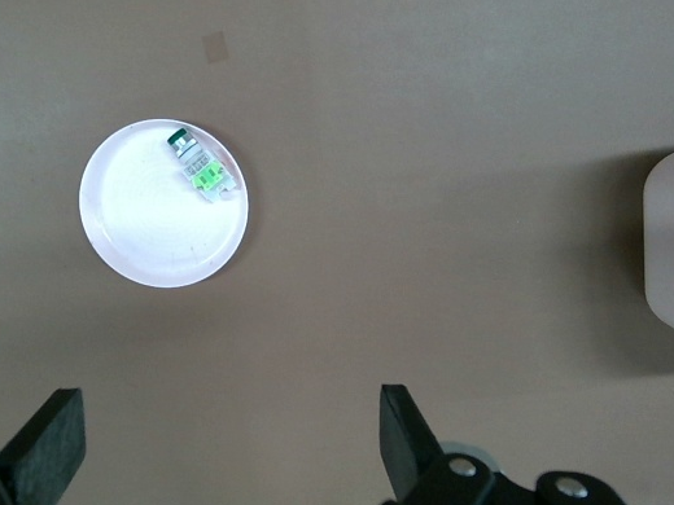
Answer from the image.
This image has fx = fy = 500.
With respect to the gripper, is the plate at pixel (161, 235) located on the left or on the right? left
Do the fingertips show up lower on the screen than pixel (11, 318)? yes
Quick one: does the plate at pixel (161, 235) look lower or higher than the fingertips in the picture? higher
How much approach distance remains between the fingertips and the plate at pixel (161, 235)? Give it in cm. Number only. 40.2
